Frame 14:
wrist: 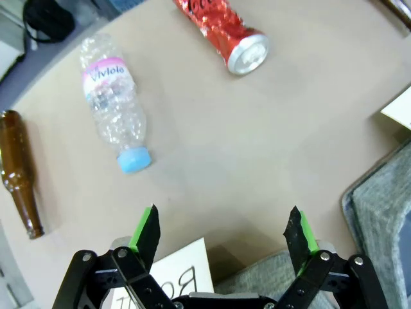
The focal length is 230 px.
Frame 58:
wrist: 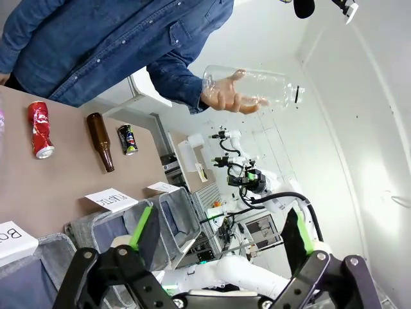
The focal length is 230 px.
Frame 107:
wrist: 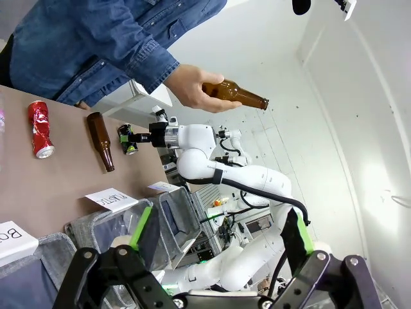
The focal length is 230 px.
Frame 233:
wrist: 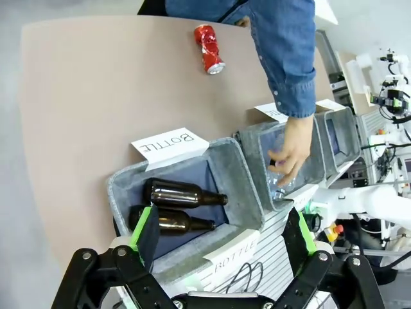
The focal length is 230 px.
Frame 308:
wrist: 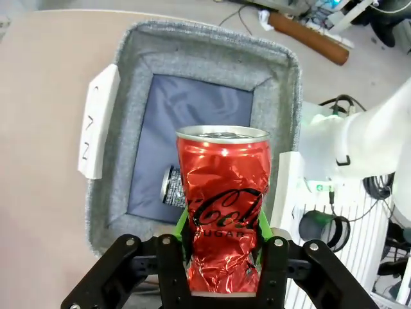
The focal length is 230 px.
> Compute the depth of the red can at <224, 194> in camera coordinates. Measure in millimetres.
Approx. 114 mm
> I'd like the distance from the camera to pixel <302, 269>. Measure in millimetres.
Approx. 103 mm
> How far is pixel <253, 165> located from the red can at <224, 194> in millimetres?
Approx. 20 mm
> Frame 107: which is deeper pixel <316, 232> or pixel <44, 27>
Pixel <316, 232>
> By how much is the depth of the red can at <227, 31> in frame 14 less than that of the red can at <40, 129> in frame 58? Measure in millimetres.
242 mm
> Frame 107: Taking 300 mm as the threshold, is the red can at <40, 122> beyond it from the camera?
Yes
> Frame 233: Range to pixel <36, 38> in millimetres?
Approx. 309 mm
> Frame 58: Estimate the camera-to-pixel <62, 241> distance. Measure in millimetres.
Approx. 343 mm
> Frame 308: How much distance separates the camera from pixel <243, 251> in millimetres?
Approx. 120 mm
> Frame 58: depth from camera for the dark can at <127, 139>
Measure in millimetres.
Approx. 839 mm
